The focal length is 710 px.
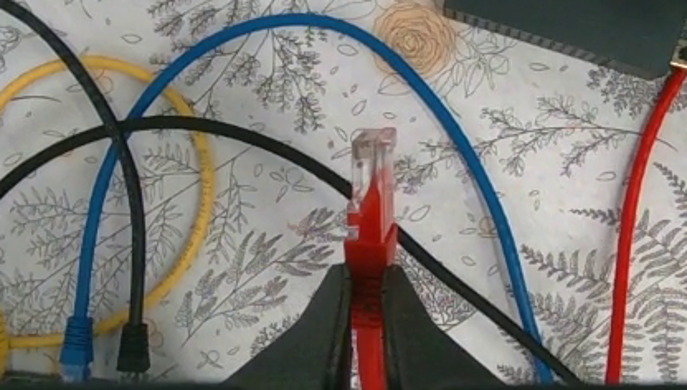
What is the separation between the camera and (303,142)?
0.342 metres

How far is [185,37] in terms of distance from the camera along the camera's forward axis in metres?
0.348

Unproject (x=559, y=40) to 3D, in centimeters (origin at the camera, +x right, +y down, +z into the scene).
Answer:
(9.2, -6.6, 29.6)

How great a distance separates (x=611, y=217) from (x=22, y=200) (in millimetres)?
288

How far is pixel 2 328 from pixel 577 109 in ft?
0.966

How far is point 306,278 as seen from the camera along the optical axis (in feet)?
1.130

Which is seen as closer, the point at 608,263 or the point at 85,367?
the point at 608,263

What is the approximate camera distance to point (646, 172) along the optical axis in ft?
1.044

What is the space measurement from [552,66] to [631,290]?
10.9 cm

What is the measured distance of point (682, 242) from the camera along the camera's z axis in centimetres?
31.7

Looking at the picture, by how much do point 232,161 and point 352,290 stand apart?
0.226 metres

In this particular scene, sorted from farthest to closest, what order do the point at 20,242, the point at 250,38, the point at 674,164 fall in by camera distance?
1. the point at 20,242
2. the point at 250,38
3. the point at 674,164

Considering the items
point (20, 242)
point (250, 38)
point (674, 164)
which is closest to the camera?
point (674, 164)

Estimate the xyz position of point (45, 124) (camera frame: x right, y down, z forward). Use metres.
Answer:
(-0.148, -0.035, 0.361)

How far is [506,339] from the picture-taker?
33.1 centimetres

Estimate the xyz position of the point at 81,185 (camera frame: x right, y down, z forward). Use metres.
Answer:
(-0.129, -0.005, 0.359)

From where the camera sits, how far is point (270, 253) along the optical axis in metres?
0.347

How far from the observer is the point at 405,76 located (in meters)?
0.329

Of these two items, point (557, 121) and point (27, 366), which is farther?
point (27, 366)

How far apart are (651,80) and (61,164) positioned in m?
0.286

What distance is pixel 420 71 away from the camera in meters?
0.332

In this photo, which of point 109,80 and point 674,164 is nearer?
point 674,164

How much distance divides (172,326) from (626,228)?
0.221m
